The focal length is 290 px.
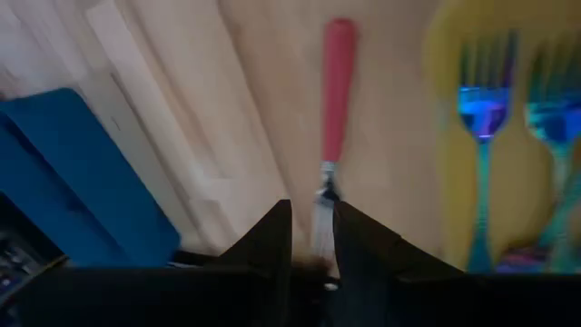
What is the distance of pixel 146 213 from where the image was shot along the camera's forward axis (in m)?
0.366

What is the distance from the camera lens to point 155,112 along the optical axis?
0.284 m

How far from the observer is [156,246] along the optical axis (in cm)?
37.3

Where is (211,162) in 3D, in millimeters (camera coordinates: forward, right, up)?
(293, -80, 4)

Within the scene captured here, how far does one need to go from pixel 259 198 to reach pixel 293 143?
8.2 centimetres

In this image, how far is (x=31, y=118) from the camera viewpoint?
0.274 meters

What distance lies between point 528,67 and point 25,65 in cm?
45.6

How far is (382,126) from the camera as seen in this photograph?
20.5 centimetres

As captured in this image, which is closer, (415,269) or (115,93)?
(415,269)

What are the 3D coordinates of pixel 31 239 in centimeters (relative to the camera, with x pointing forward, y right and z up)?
(181.3, -162.9, -45.5)

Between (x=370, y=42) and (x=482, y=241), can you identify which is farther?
(x=482, y=241)

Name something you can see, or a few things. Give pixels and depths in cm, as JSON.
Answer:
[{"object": "red-handled fork", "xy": [336, 91], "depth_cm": 19.6}]

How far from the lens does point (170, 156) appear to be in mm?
314

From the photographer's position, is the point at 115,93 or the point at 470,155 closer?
the point at 470,155

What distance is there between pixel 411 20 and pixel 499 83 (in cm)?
6.1

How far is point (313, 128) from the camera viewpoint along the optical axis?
22.8cm

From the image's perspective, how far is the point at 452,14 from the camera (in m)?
0.154

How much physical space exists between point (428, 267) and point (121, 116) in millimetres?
332
